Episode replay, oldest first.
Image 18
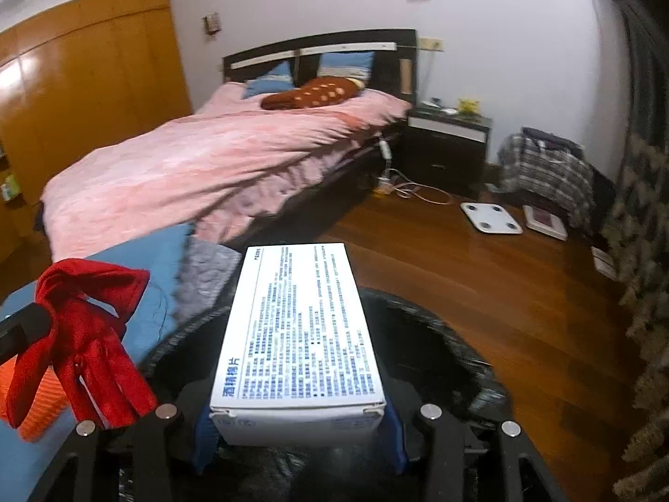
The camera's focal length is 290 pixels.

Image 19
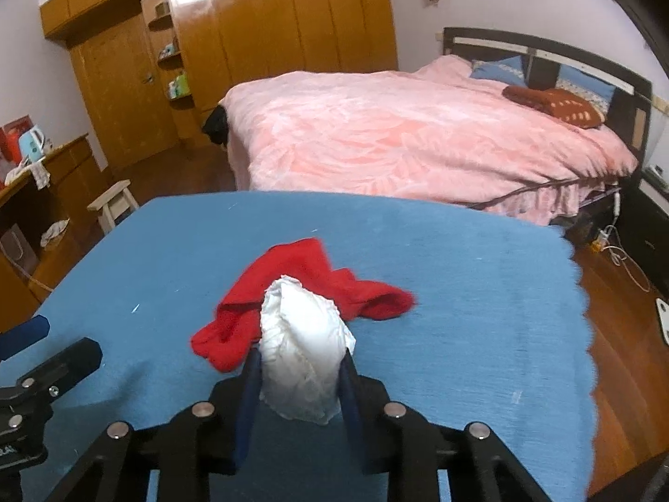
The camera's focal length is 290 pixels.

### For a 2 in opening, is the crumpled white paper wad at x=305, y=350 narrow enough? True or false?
true

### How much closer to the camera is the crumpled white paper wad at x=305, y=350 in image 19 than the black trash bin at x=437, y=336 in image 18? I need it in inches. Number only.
5.3

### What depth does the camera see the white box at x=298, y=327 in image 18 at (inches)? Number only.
4.1

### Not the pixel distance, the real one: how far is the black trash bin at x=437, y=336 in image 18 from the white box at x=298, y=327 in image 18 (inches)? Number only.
7.5

